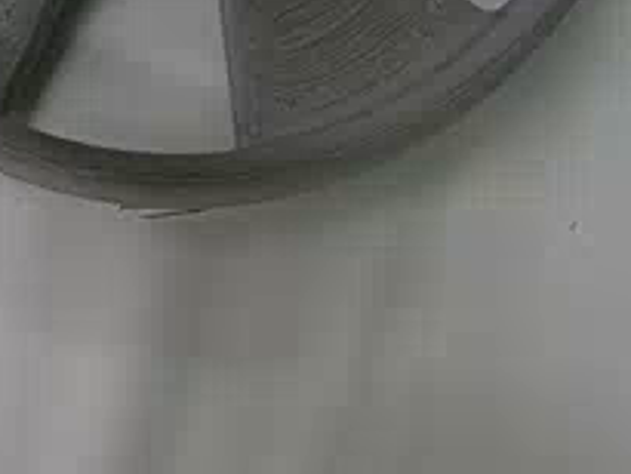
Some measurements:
Can you see the wheel?
Answer:
Yes.
What's the camera depth reading for the spot at pixel x=238, y=466?
Answer:
23.9 cm.
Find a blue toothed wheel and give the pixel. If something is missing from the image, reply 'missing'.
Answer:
missing
